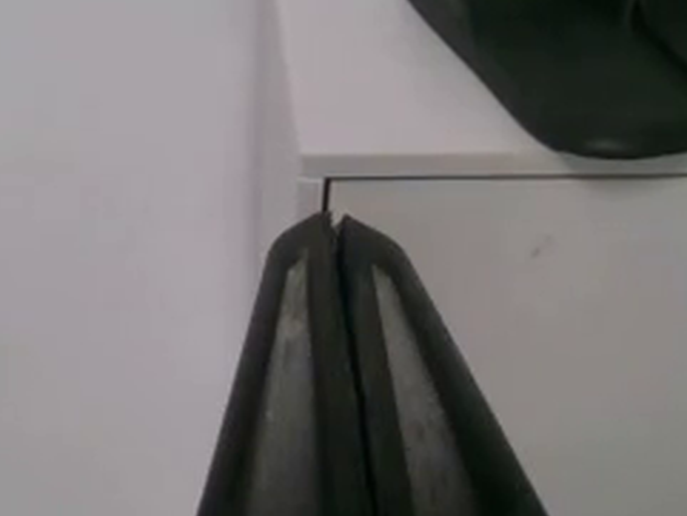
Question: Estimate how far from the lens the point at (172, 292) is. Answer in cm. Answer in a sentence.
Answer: From where the picture was taken, the point at (172, 292) is about 62.0 centimeters away.

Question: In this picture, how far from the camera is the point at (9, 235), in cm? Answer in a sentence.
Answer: The camera depth at the point at (9, 235) is 58.0 centimeters.

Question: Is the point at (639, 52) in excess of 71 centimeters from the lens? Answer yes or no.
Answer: no

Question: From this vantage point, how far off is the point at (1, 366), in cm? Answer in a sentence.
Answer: The camera's distance to the point at (1, 366) comes out to 64.1 centimeters.

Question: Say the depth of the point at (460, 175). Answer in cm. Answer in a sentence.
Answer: The image puts the point at (460, 175) at a depth of 30.0 centimeters.

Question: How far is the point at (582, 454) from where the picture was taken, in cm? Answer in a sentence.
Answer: The camera is separated from the point at (582, 454) by 39.6 centimeters.

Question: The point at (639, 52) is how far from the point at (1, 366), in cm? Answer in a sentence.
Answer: Taking depth into account, the point at (1, 366) and the point at (639, 52) are 48.4 centimeters apart.

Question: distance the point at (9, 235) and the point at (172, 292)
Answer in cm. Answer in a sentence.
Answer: Measured point to point, the point at (9, 235) and the point at (172, 292) are 11.2 centimeters apart.

